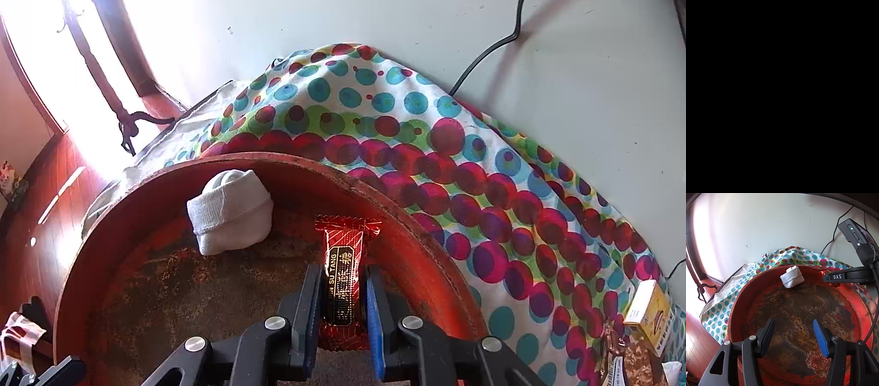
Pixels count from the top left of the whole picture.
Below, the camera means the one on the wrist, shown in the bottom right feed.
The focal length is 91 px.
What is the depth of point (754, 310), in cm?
19.2
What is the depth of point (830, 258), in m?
0.394
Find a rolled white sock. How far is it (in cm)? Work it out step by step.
Location: (792, 279)
Endpoints: (782, 282), (800, 272)
Span in pixels = sqrt((800 - 782)^2 + (282 - 272)^2) = 21 px
Actual span ≈ 5.6 cm
Depth = focal length * actual span / span in pixels = 91 * 5.6 / 21 = 24.3 cm
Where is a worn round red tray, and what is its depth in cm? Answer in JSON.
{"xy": [863, 311], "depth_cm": 19.1}
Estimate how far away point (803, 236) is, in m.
0.360
